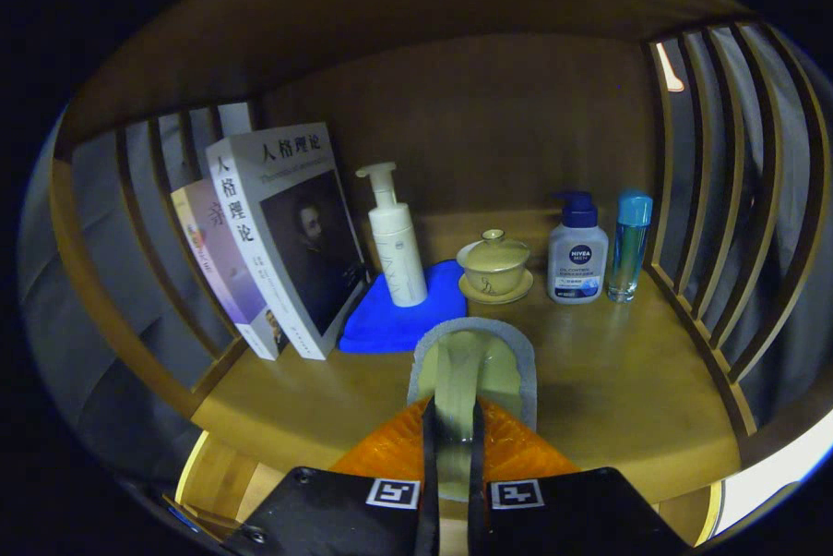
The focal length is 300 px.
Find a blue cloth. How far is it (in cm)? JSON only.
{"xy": [386, 329], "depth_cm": 29.6}
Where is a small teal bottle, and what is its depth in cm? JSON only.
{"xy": [636, 204], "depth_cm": 24.8}
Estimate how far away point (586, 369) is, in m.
0.245
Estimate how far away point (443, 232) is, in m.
0.393
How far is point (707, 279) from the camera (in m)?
0.222
